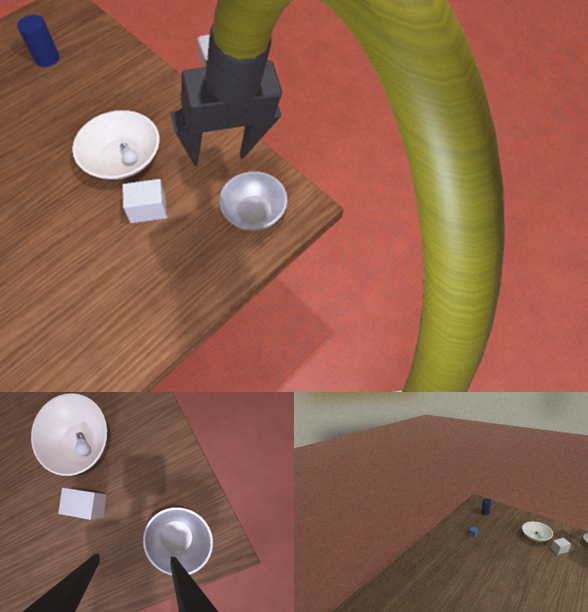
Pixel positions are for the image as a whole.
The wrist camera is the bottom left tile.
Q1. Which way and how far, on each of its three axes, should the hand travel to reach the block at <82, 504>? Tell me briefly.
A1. 3.4 inches left, 0.8 inches up and 4.2 inches forward, relative to the hand.

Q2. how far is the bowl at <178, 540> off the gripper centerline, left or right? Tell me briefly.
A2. That's 2.2 inches right.

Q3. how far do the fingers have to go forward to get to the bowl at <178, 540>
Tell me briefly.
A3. 4.5 inches or so.

